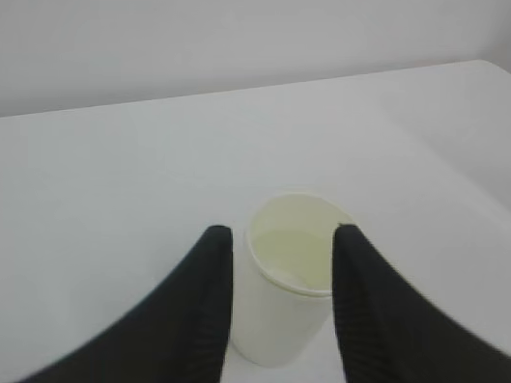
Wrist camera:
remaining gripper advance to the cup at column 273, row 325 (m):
0.104
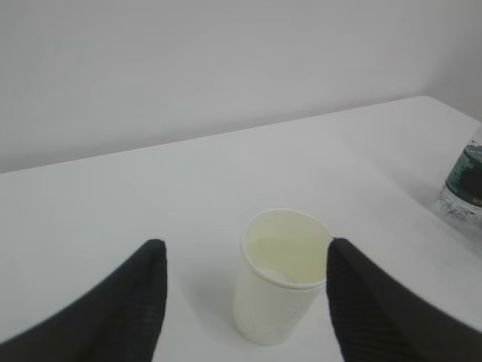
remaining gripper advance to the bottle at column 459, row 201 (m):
0.307
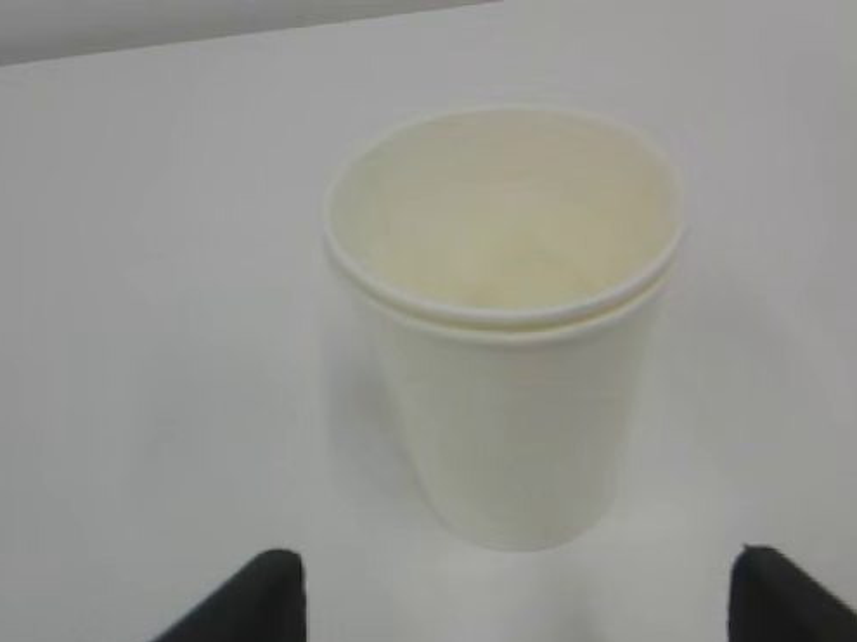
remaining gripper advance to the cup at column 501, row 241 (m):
0.102
